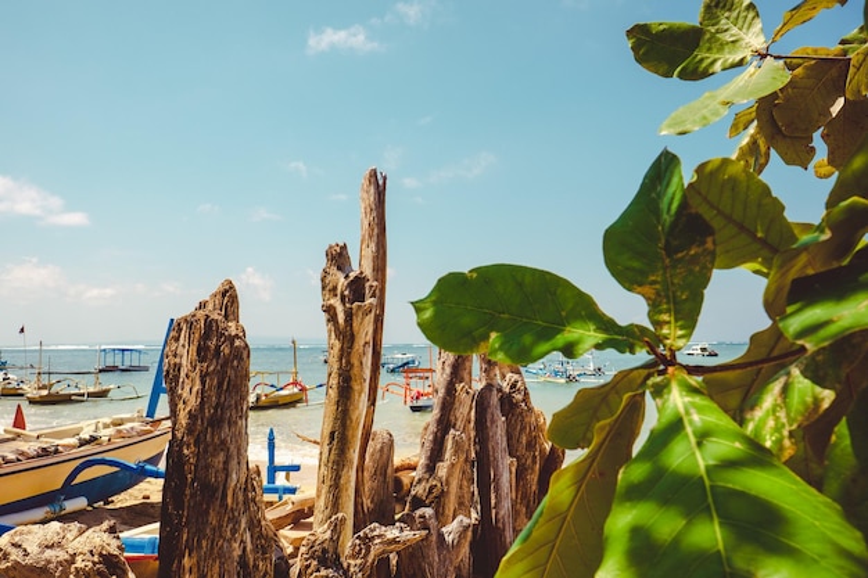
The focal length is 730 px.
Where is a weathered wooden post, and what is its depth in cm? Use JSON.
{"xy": [350, 366], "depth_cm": 268.3}
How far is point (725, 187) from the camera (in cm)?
102.8
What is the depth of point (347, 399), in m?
2.67
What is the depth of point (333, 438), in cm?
264.8
